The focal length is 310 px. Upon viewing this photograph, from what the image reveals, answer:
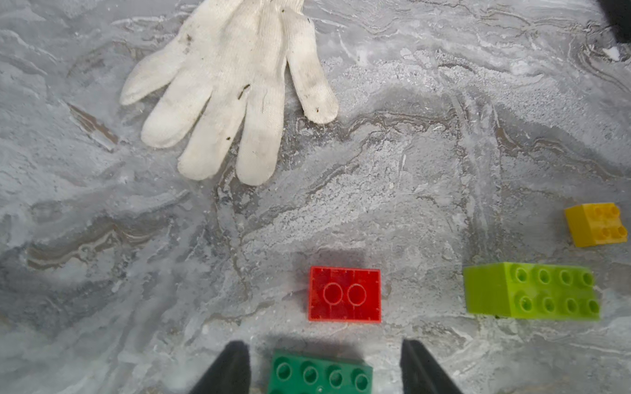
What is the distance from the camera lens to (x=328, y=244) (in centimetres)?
23.4

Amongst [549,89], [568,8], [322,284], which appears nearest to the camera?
[322,284]

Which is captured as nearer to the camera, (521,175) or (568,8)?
(521,175)

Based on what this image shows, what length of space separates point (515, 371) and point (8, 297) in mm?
343

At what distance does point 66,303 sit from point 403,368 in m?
0.213

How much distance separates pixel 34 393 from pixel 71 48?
23.1 centimetres

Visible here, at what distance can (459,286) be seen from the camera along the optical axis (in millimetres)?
237

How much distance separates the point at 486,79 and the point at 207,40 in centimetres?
26.2

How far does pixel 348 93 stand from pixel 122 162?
0.612 feet

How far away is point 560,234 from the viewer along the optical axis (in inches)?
10.19

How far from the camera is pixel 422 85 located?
0.929ft

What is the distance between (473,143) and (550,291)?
12.7 cm

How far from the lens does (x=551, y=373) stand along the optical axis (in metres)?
0.228

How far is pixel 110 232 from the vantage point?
21.9cm

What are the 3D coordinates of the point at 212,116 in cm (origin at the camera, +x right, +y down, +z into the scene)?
(-8.0, -5.9, 24.3)

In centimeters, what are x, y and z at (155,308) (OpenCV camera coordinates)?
(-10.4, 6.8, 21.0)

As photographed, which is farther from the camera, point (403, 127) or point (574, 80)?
point (574, 80)

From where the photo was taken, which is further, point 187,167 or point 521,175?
point 521,175

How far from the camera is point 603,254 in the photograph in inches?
10.18

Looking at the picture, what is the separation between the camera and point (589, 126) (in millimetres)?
295

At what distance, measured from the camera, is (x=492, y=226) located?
0.832ft

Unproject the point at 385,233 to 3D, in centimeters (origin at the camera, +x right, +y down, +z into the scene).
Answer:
(5.5, 2.6, 24.2)

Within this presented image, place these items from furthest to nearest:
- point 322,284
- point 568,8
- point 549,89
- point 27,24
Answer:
point 568,8 > point 549,89 > point 27,24 > point 322,284
